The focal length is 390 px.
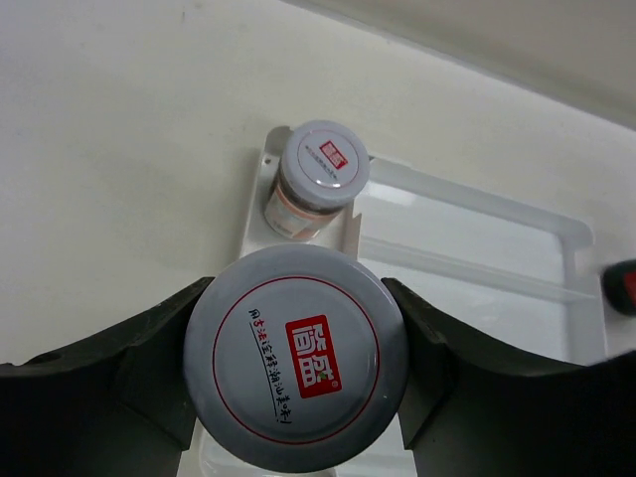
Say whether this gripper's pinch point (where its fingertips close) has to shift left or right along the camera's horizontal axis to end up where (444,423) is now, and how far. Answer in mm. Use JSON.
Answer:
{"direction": "right", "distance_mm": 32}

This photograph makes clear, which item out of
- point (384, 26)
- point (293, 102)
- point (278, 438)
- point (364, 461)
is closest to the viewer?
point (278, 438)

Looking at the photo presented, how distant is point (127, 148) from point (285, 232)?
0.152 meters

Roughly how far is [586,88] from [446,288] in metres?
0.388

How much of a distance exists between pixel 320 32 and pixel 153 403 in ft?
1.427

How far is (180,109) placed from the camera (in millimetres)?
351

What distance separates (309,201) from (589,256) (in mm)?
372

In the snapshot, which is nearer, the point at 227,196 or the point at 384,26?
the point at 227,196

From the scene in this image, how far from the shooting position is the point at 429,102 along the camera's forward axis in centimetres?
44.1

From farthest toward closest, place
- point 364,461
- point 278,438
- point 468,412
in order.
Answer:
1. point 364,461
2. point 278,438
3. point 468,412

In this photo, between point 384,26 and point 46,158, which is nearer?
point 46,158

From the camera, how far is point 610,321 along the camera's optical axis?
1.389ft

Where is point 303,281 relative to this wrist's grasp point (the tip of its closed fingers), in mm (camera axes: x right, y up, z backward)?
(3, 7, 46)

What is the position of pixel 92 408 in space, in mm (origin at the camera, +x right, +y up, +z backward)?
(-36, -27, -64)

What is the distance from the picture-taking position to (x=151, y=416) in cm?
8.6

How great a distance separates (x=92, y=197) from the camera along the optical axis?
0.308 metres

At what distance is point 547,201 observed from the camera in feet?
1.472

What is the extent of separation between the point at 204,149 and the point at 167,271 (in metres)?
0.115

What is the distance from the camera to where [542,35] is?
460mm

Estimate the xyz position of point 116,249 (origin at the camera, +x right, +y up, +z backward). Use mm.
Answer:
(-151, -5, -301)

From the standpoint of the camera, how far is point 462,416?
69 millimetres

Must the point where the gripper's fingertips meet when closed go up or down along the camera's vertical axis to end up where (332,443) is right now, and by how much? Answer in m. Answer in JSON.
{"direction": "down", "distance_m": 0.034}

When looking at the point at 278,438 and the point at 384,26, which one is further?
the point at 384,26

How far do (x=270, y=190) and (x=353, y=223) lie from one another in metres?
0.082

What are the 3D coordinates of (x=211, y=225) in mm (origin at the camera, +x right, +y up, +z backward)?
(-84, 16, -328)

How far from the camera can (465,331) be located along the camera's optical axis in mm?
91

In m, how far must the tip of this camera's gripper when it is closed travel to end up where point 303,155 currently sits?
0.135
